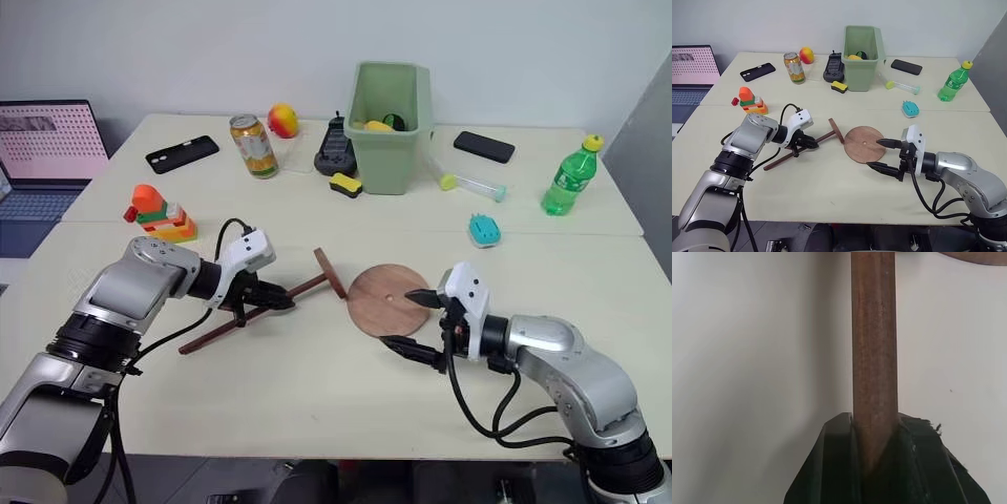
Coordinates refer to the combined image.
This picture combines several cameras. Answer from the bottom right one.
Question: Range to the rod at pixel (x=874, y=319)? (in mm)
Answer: 81 millimeters from the camera.

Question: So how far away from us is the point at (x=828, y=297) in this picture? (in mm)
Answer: The camera is 134 millimeters from the point at (x=828, y=297).

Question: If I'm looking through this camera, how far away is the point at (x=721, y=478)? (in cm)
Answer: It's 10.8 centimeters away.

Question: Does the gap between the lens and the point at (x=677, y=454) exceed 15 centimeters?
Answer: Nope

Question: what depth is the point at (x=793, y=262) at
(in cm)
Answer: Approximately 13.7 centimeters.

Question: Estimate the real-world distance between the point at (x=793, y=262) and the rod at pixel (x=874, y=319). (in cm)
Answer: Straight line: 7.1 centimeters.

